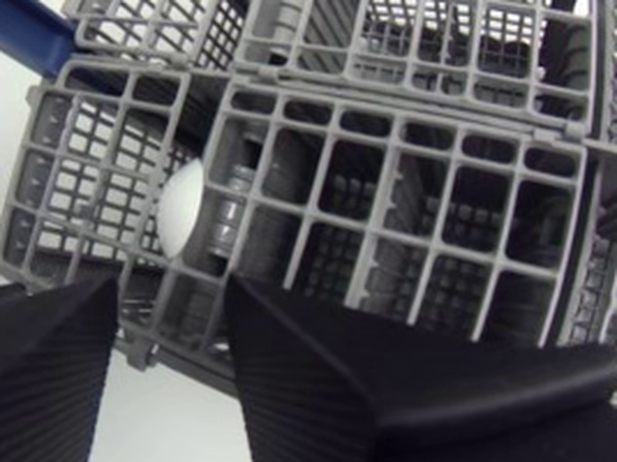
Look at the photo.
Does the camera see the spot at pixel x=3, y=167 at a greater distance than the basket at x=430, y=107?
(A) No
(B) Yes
(B) Yes
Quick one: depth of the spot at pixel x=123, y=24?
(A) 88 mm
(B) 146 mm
(B) 146 mm
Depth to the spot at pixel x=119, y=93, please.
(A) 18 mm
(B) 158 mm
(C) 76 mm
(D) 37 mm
(B) 158 mm
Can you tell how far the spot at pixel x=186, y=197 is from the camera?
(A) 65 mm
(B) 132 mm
(B) 132 mm
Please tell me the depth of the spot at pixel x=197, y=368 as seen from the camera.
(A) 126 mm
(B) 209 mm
(A) 126 mm
